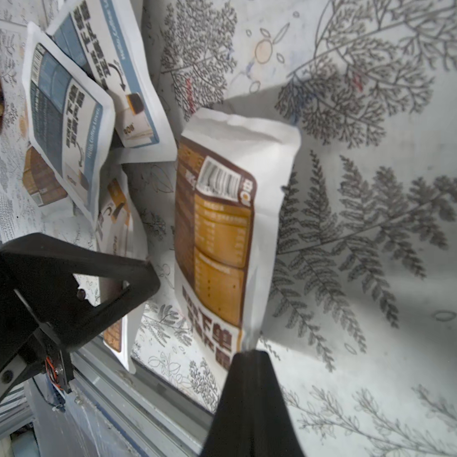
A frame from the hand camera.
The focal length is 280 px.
For a straight-on approach to the white pouch at (x=94, y=31), what lateral and vertical repositioning does the gripper need first (metres)? Format: JSON Count right and down as positive.
=> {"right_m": -0.087, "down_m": -0.100}
